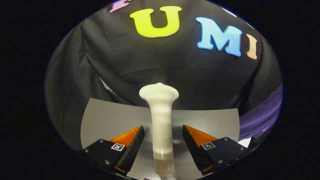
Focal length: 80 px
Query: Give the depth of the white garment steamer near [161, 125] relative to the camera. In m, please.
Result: 0.140 m
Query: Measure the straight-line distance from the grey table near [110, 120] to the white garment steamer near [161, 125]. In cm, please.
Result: 16.8 cm
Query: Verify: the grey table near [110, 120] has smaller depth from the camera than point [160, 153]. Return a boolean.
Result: False
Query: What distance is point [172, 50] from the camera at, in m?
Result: 0.470 m
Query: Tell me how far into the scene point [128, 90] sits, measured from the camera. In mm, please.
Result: 787 mm
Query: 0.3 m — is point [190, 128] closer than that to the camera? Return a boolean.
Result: True
